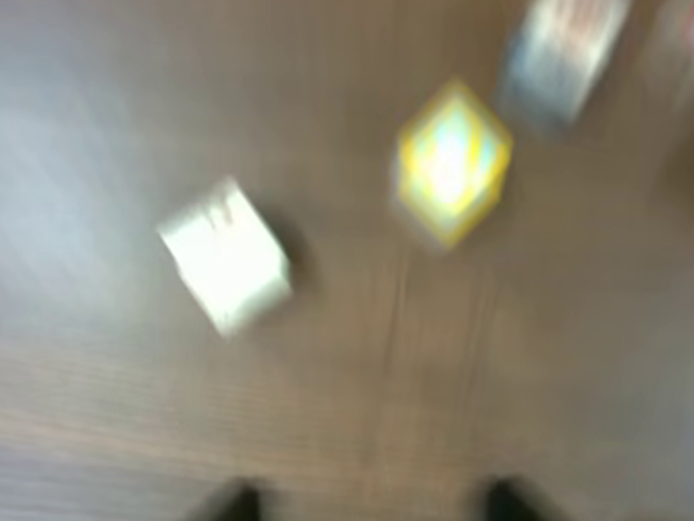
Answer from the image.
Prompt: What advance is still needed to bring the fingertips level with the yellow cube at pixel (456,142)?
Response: Roughly 13.2 centimeters

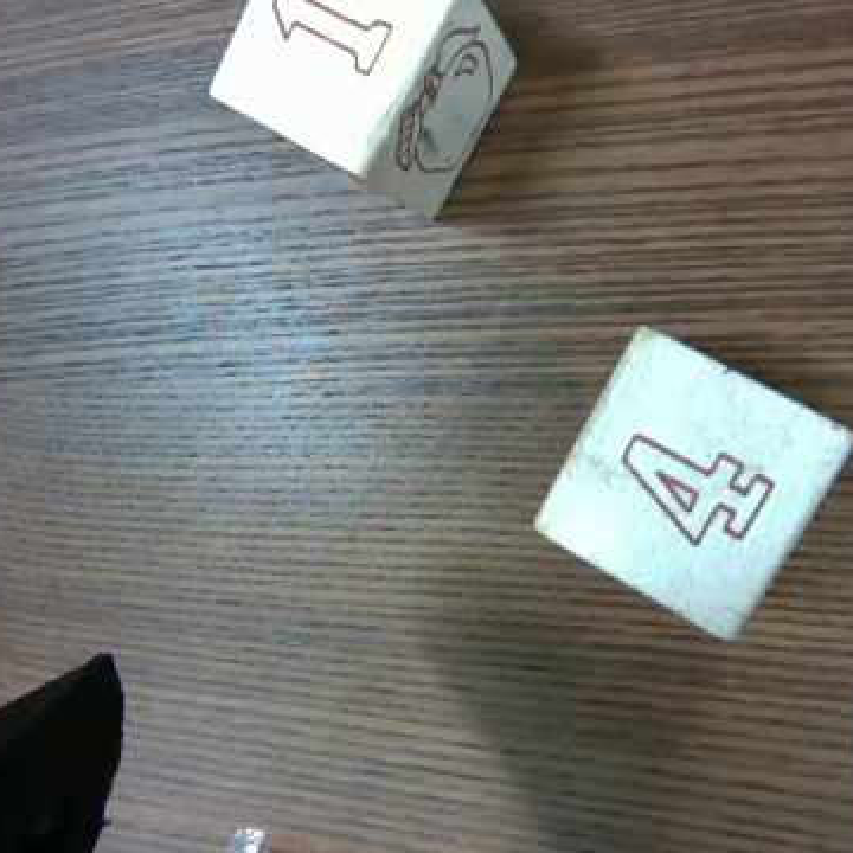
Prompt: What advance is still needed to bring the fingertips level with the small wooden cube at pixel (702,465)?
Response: Roughly 1.3 centimeters

